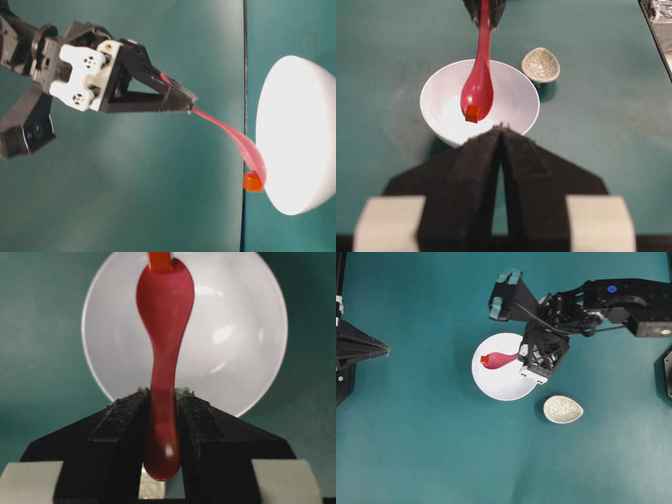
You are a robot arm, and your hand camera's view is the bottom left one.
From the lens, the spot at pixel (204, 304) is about 29.6 cm away.
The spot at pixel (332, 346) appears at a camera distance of 29.2 cm.
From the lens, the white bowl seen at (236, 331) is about 28.8 cm away.
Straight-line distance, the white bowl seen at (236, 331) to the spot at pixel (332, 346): 8.4 cm.
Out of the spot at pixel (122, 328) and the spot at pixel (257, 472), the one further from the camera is the spot at pixel (122, 328).
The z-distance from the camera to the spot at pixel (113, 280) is 26.5 cm.
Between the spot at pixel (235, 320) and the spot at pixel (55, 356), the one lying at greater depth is the spot at pixel (55, 356).
